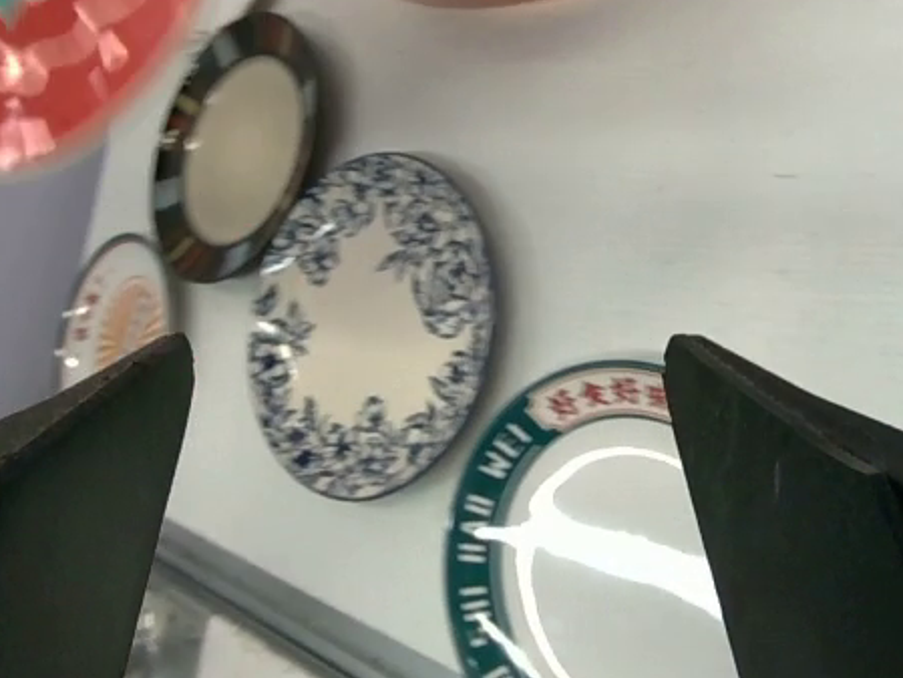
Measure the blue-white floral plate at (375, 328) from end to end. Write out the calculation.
Actual size ≈ 21.2 cm
Edge pixels: (351, 499), (393, 154)
Size in pixels = √((393 − 351)² + (499 − 154)²) = 348 px
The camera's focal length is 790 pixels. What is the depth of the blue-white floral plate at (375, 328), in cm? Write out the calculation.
Depth = focal length × actual size / size in pixels = 790 × 21.2 / 348 = 48.1 cm
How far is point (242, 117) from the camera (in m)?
0.66
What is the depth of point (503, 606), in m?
0.39
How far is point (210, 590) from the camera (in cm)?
56.1
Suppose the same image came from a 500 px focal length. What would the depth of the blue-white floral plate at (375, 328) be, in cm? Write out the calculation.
Depth = focal length × actual size / size in pixels = 500 × 21.2 / 348 = 30.5 cm
